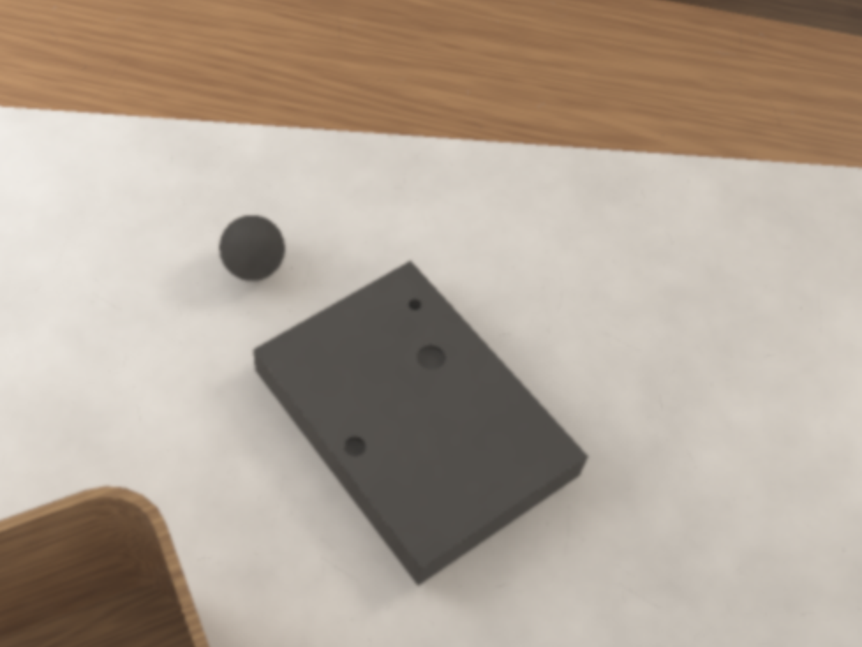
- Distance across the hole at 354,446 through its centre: 1.2 cm
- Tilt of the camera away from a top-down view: 34 degrees
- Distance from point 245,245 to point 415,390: 13.1 cm
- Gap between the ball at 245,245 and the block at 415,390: 4.3 cm
